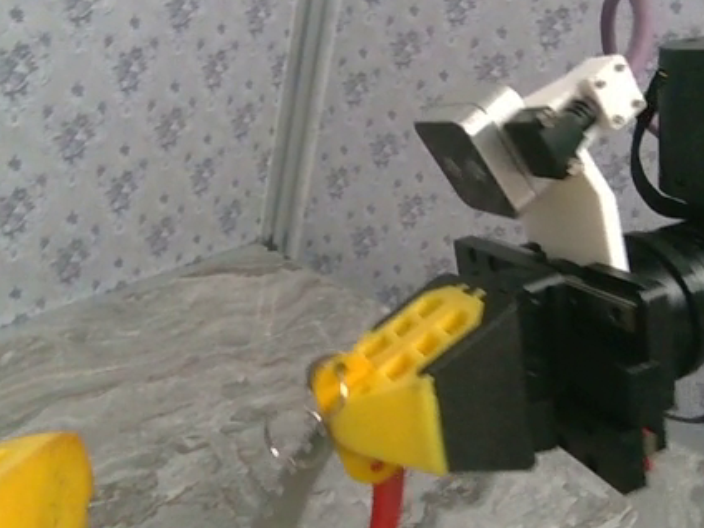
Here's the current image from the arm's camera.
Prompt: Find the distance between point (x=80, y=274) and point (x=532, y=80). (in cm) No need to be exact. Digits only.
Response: 53

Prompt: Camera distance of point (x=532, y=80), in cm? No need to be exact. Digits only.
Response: 71

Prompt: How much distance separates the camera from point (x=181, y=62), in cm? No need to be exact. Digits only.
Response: 71

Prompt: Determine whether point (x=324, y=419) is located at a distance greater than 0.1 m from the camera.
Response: yes

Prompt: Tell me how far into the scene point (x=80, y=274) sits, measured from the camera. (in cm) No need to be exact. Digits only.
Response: 70

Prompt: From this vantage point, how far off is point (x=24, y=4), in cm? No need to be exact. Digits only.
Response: 55

